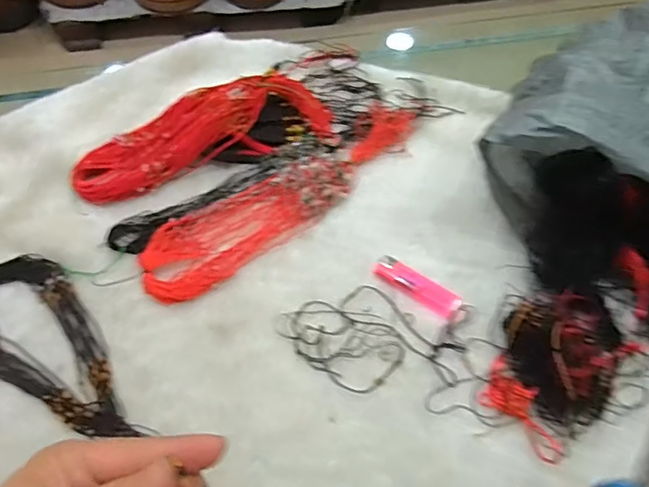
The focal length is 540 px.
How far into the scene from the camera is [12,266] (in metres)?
0.491

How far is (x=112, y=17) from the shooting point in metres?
1.665

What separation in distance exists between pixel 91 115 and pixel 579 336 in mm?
517

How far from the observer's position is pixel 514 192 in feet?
1.795

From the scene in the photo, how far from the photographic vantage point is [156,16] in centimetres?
166.5

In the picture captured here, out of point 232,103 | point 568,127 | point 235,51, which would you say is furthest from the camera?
point 235,51

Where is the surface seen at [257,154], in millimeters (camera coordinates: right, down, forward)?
(-74, -97, 573)

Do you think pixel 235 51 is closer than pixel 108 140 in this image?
No

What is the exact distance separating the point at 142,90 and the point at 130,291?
0.822ft

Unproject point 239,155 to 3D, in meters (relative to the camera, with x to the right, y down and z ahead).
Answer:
(-0.093, -0.095, 0.569)

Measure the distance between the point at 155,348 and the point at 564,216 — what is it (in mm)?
408

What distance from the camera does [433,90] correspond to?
0.620 metres

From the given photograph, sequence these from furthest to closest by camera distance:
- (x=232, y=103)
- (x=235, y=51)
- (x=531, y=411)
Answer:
(x=235, y=51) > (x=232, y=103) > (x=531, y=411)

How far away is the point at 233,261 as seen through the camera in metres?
0.523

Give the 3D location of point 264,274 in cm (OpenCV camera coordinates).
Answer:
(-6.0, 2.9, 52.5)

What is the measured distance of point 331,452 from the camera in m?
0.467

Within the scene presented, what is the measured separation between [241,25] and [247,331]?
5.108 ft

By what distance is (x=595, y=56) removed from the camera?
0.480 m

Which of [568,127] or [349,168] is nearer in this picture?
[568,127]

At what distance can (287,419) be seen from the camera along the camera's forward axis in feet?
1.548

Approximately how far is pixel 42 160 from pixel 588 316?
0.546 meters

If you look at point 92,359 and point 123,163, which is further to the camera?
point 123,163

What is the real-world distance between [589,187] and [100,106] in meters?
0.522
